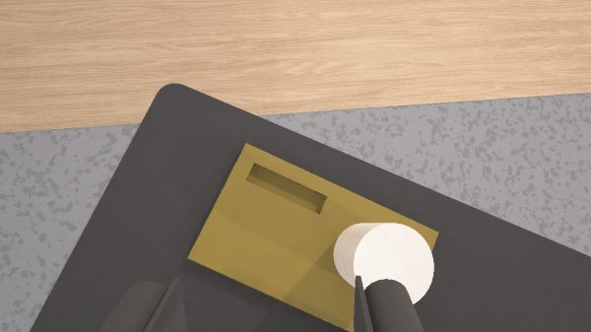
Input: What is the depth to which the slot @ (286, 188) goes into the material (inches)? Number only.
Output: 0.3
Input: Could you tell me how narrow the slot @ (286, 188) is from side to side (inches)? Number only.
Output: 0.5
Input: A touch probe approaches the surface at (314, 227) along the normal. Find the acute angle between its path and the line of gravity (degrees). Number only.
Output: 0
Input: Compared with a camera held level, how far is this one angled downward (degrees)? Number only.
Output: 81
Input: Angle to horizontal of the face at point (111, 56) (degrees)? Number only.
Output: 0
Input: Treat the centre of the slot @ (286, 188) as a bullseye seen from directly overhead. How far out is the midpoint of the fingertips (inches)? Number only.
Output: 1.6
